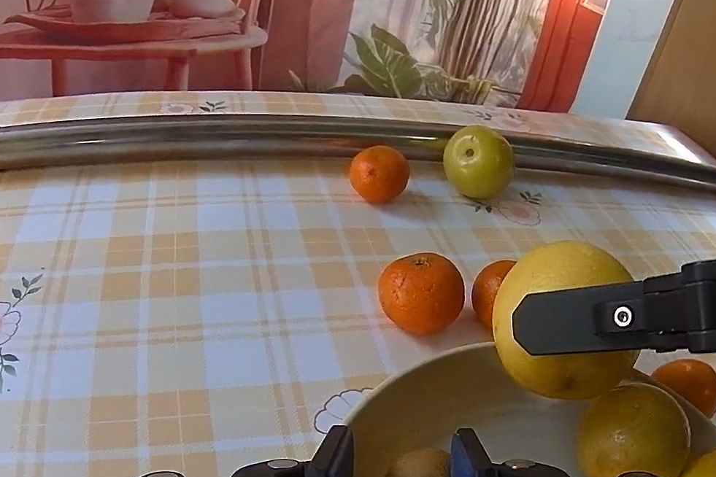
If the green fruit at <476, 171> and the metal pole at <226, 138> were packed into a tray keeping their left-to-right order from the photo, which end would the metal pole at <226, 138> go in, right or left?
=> left
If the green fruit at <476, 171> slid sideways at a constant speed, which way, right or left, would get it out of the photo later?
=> left
